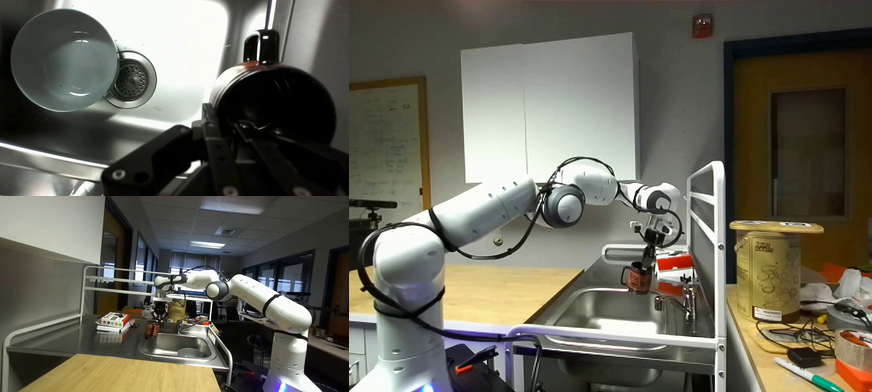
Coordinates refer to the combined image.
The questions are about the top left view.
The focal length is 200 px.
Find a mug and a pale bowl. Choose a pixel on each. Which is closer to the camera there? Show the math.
Mug: at (288, 100), depth ≈ 17.8 cm
Pale bowl: at (64, 59), depth ≈ 39.7 cm
Depths: 17.8 < 39.7
Closer: mug
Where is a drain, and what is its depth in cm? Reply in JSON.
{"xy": [131, 80], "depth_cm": 39.8}
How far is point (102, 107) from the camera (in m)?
0.401
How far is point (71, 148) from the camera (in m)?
0.306
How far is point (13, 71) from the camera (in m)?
0.336
